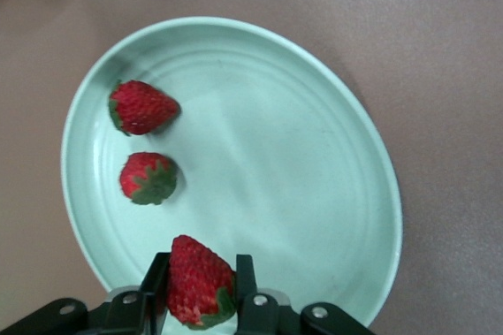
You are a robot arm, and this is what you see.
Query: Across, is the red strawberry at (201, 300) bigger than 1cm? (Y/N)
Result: Y
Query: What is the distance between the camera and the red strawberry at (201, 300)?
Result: about 12.6cm
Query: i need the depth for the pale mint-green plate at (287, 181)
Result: about 18.5cm
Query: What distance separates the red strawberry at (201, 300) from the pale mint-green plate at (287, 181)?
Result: about 8.3cm
